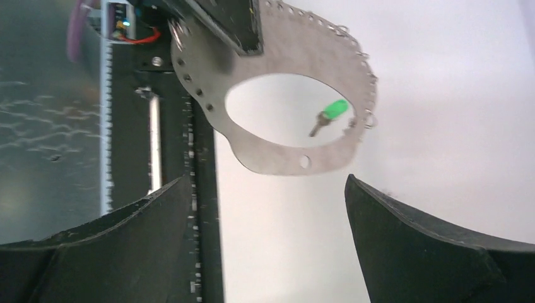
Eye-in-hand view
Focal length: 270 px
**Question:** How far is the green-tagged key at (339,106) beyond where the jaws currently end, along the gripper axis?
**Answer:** 0.280 m

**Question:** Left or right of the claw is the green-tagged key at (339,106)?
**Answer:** right

